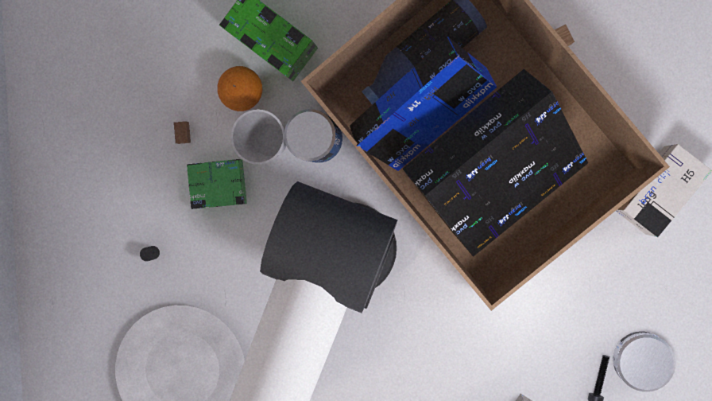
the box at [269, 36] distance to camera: 1.26m
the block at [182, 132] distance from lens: 1.33m
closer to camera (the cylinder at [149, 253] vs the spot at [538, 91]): The spot at [538, 91]
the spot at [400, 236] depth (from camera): 1.32m
